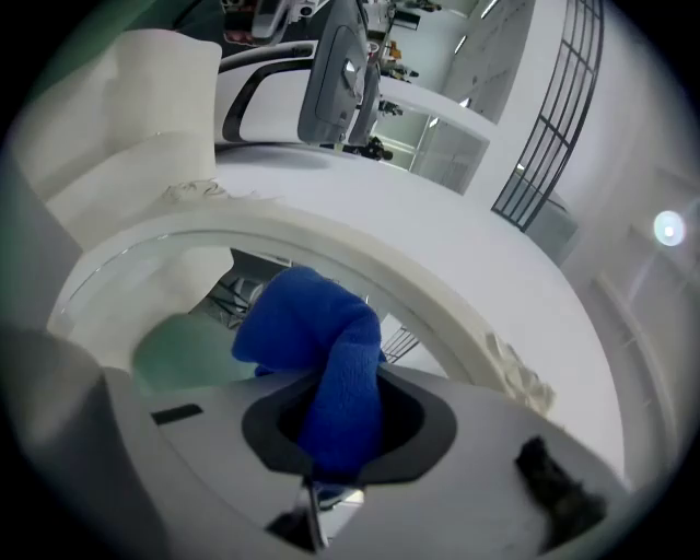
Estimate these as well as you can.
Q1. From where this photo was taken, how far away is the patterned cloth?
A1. no patterned cloth in this image

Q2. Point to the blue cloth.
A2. <323, 351>

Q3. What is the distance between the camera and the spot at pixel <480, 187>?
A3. 1618mm

